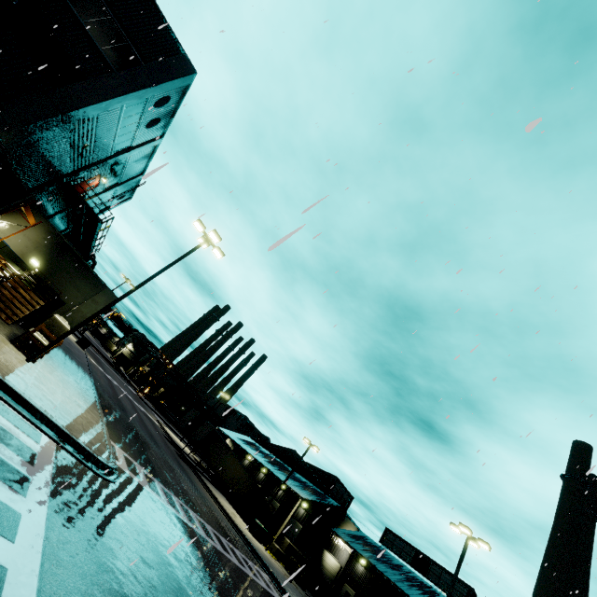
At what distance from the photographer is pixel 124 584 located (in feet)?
20.3

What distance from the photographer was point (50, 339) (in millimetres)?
14172

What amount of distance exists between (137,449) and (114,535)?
12300 mm

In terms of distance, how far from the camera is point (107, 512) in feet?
26.8

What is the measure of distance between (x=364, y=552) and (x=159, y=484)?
88.7 ft

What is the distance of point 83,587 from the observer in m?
5.16

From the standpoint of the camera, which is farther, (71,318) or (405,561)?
(405,561)

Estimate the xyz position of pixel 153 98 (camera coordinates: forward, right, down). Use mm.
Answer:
(17078, -8299, -11448)

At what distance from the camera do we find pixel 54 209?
24.6m

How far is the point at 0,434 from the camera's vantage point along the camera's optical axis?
6.89 metres

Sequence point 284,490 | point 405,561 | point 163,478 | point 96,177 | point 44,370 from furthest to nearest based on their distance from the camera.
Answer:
point 284,490
point 405,561
point 96,177
point 163,478
point 44,370

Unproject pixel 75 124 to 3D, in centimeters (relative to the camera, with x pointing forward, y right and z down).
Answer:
(1490, -1115, -868)

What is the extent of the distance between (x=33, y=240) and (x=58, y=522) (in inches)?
750

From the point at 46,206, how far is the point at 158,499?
2284 cm

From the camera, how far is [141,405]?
47562 millimetres

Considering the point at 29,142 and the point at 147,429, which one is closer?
the point at 29,142

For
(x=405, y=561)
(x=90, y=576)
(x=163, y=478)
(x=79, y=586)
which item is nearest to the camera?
(x=79, y=586)

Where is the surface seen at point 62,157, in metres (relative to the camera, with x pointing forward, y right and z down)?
(17.19, -13.62, -8.14)

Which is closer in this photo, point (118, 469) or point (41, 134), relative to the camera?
point (118, 469)

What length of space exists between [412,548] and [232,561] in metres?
32.0

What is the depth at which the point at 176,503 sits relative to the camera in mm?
15312

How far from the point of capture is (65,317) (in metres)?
19.3

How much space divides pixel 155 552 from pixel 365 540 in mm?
35845
